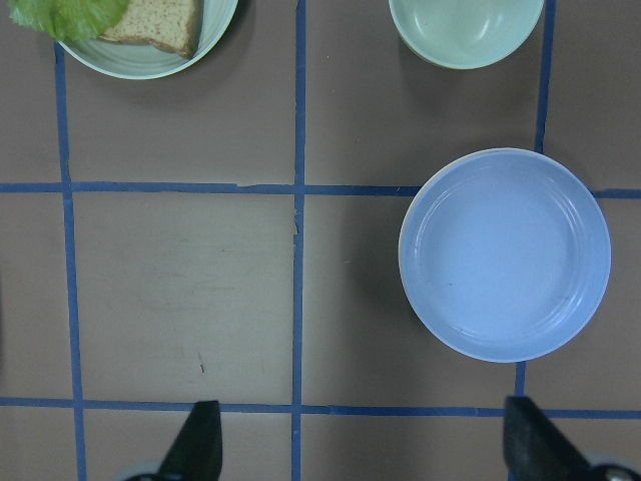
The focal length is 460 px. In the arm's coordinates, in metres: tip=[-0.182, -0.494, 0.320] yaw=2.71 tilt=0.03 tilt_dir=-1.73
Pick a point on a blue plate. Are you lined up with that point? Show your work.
Blue plate: at (504, 243)
Spot straight below the gripper: (339, 269)
Gap right in the picture: about 0.170 m
Gap up in the picture: about 0.026 m
Picture right, in the arm's axes = (cos(yaw), sin(yaw)) = (cos(2.71), sin(2.71)) = (-0.908, 0.418)
Picture up, in the arm's axes = (-sin(yaw), cos(yaw)) = (-0.418, -0.908)
Move = gap right * picture right + gap up * picture up = 0.170 * (-0.908, 0.418) + 0.026 * (-0.418, -0.908) = (-0.165, 0.047) m
Goal = tip + move = (-0.182, -0.494) + (-0.165, 0.047) = (-0.347, -0.447) m
Distance to move = sqrt((-0.165)^2 + 0.047^2) = 0.172 m
Lined up (within 0.02 m)? 0.172 >= 0.02, so no
